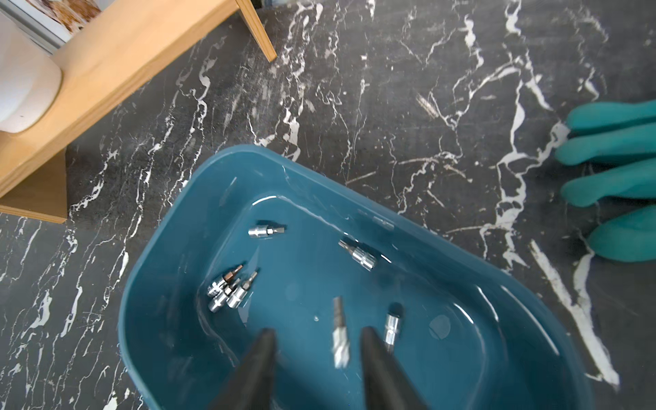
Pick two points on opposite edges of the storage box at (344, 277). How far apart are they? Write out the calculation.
Actual span ≈ 23.7 cm
Opposite edges: (129, 277), (511, 277)
Apparent span = 511 − 129 = 382 px
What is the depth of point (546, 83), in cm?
18.5
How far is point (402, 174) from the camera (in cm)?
19.9
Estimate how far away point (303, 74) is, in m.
0.265
